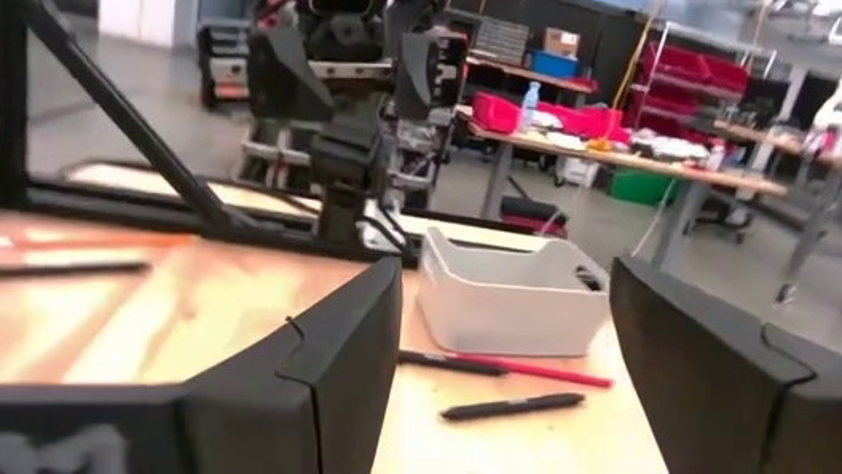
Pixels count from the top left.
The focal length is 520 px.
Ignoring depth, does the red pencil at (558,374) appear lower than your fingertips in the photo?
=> Yes
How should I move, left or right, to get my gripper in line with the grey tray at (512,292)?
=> Right
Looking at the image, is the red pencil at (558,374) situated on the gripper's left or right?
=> Right
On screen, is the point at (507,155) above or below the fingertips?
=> Above
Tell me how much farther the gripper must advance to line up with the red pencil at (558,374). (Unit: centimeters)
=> 30.9 cm
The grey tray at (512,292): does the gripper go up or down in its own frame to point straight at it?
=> Down
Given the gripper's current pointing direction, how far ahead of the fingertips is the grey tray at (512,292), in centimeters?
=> 32.5 cm
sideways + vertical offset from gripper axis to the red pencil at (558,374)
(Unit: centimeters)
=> 8.9 cm right, then 28.7 cm down
